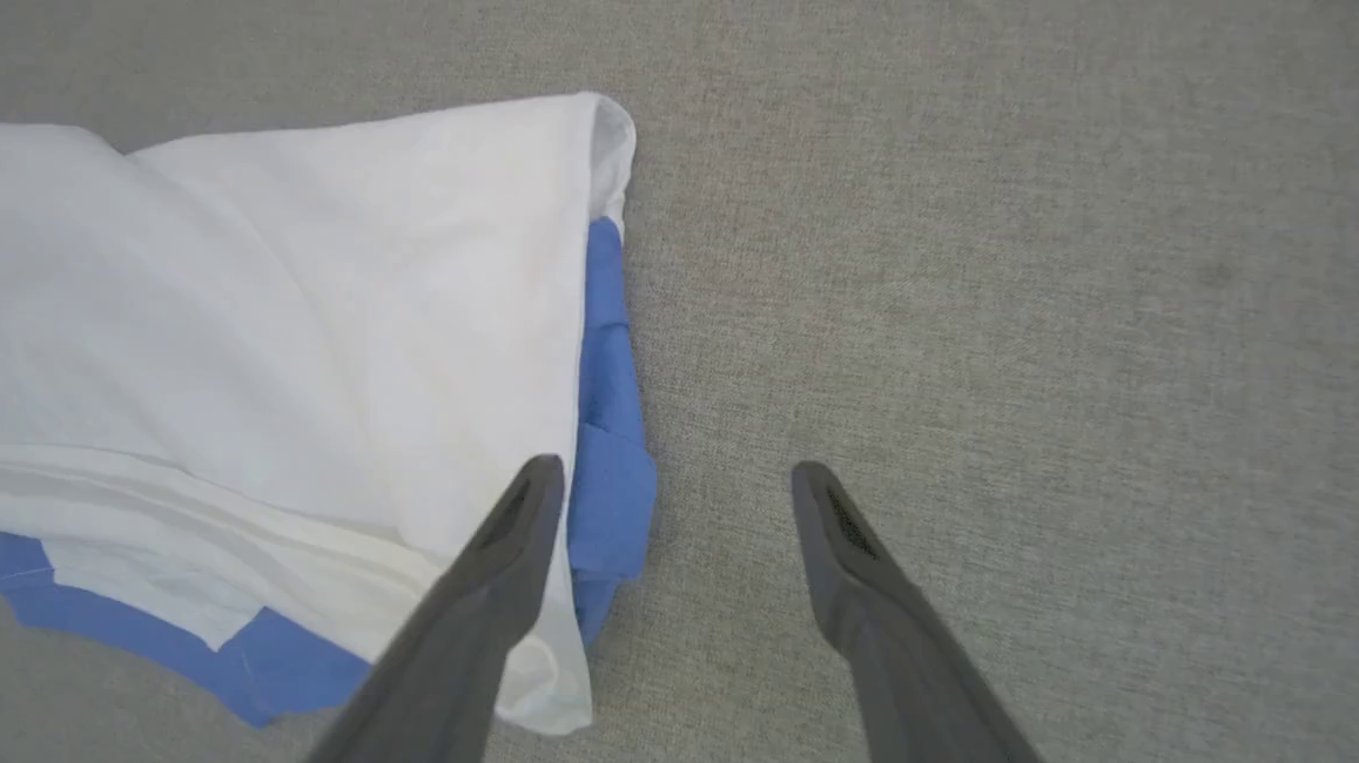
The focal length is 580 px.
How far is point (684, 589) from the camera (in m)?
0.156
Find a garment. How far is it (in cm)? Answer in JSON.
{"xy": [257, 342], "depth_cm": 18.0}
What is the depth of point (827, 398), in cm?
15.6
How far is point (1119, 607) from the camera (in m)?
0.131
